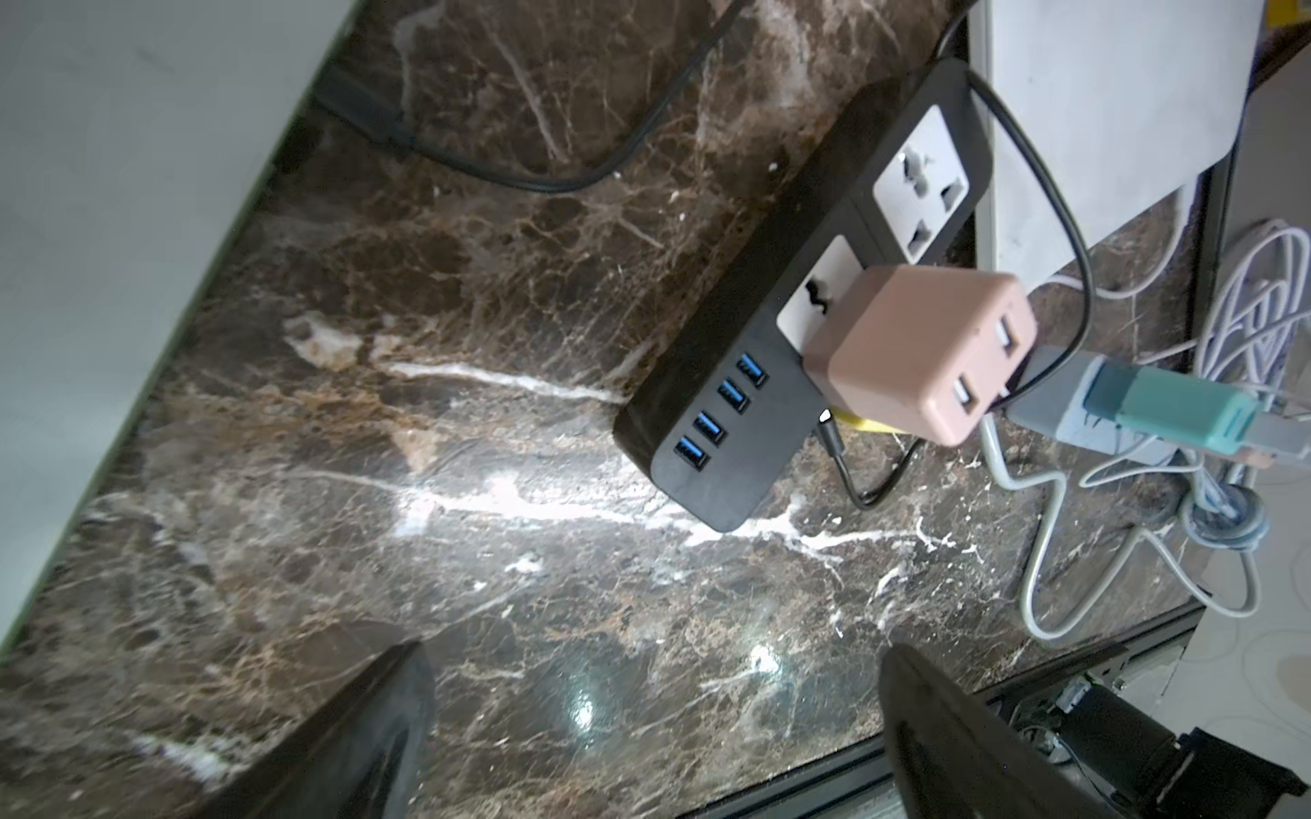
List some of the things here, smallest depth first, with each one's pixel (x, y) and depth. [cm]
black cable: [338, 92]; 10.3 cm
pink usb charger: [923, 351]; 11.7 cm
black power strip: [724, 410]; 14.3 cm
black cable: [826, 430]; 18.9 cm
white board: [1124, 102]; 20.3 cm
white cable: [1183, 198]; 26.0 cm

